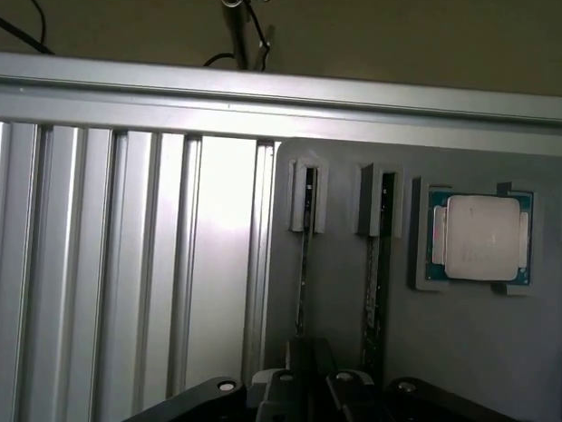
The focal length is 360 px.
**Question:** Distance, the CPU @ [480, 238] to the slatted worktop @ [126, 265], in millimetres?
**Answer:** 185

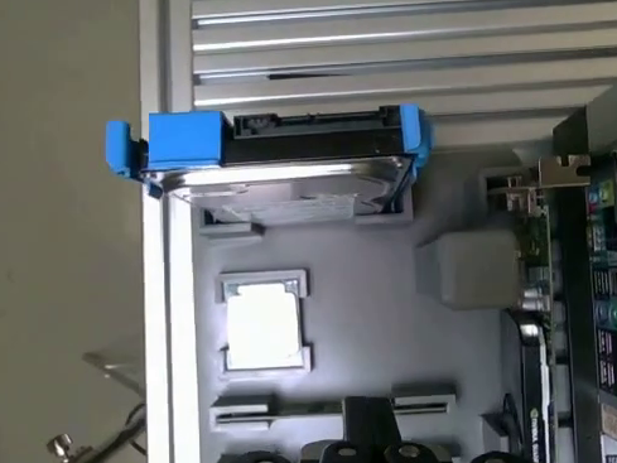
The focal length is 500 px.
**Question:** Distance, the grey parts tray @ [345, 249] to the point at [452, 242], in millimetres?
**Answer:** 144

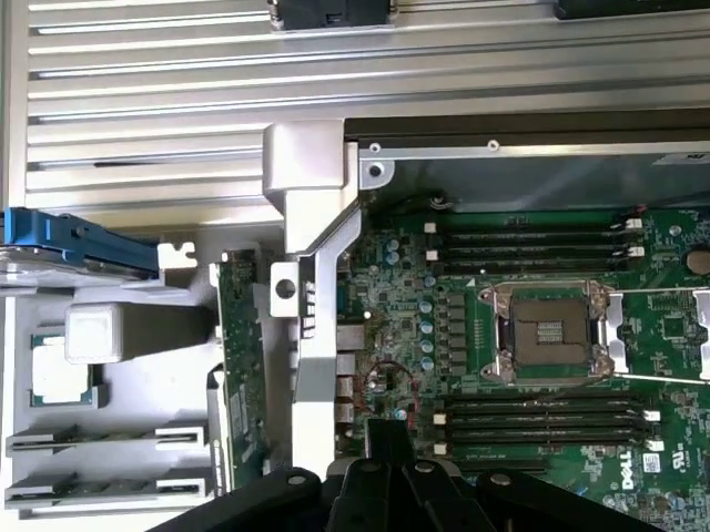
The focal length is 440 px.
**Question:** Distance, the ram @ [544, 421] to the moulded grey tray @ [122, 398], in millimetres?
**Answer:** 321

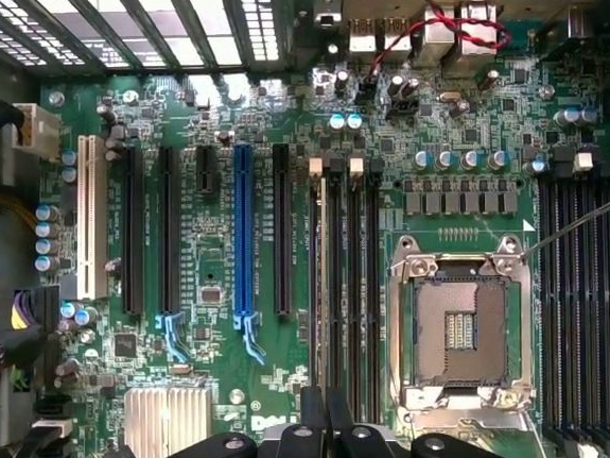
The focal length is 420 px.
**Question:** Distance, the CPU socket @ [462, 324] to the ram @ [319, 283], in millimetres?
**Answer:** 80

